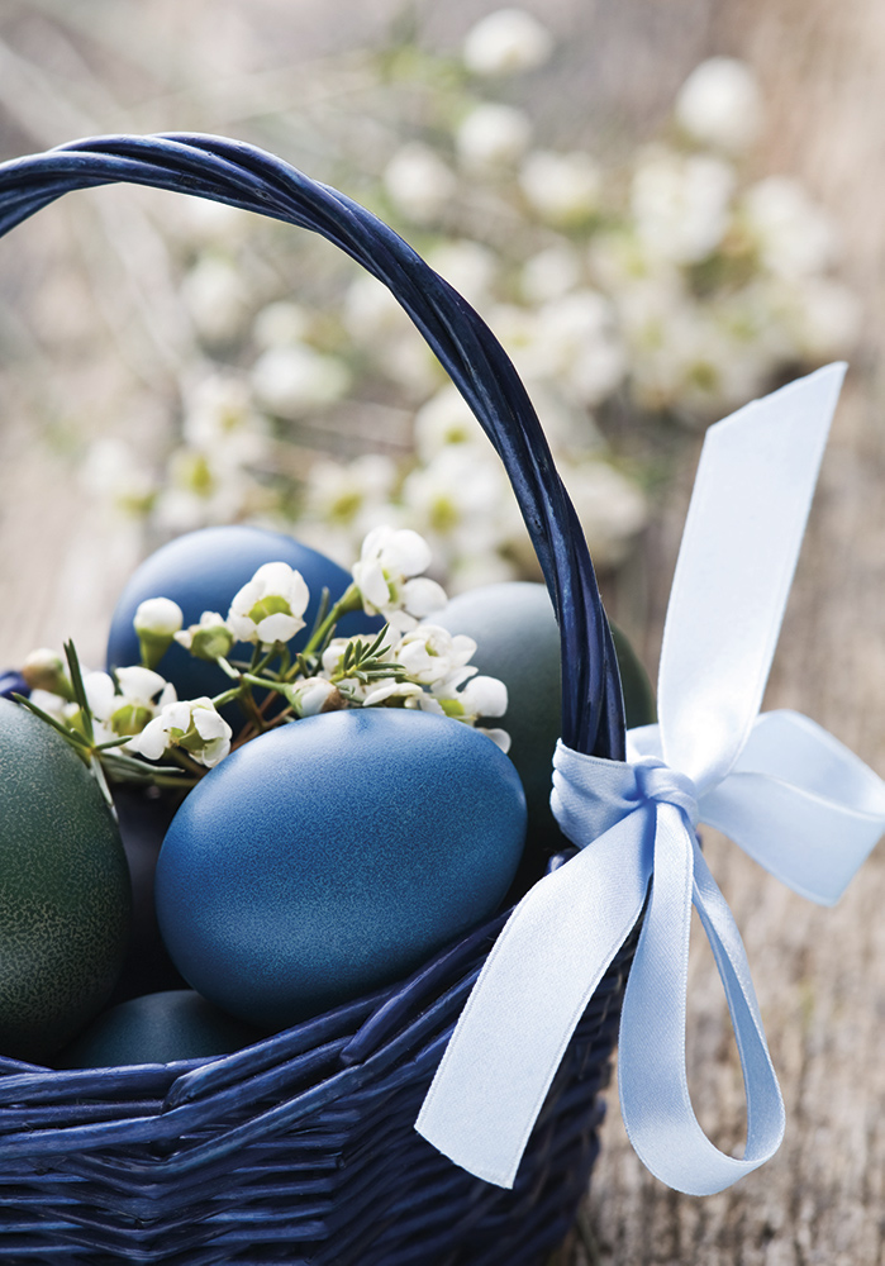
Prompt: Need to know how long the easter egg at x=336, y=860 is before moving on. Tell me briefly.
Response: Estimated 0.053 m.

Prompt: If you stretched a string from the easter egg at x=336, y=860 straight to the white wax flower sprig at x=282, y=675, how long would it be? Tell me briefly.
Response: Somewhere around 0.038 m.

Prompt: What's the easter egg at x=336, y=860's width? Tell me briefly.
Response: Close to 0.038 m.

